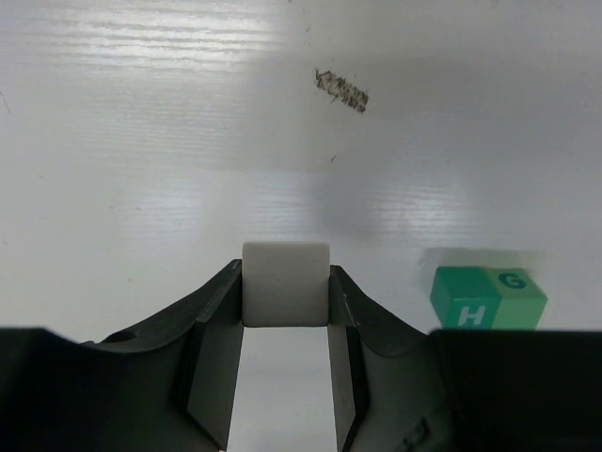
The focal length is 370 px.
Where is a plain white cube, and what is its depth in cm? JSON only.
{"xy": [285, 273], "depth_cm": 12.9}
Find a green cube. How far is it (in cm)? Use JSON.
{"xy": [465, 297], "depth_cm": 22.2}
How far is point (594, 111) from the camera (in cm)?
19.5
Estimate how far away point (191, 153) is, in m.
0.204
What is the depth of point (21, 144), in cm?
20.0
